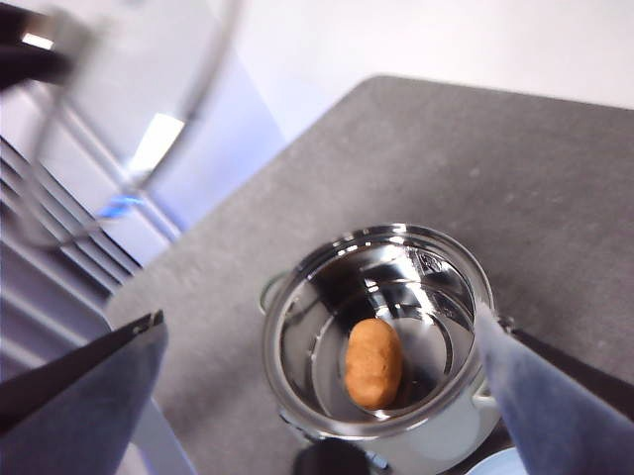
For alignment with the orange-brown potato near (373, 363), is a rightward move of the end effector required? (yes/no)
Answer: yes
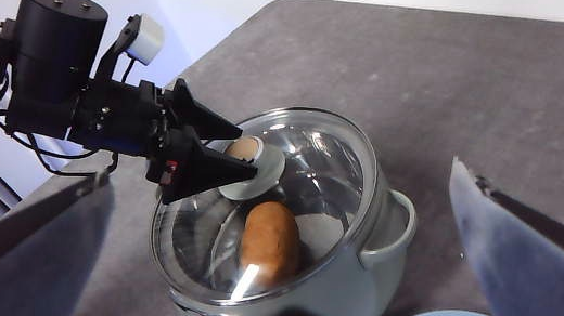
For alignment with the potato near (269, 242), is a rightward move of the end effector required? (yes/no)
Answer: no
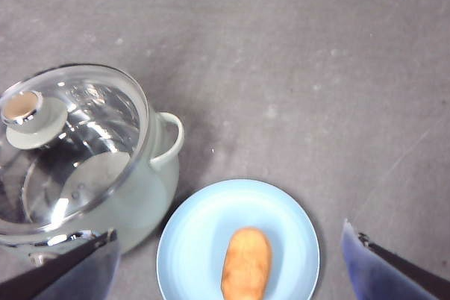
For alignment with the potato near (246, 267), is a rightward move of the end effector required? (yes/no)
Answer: yes
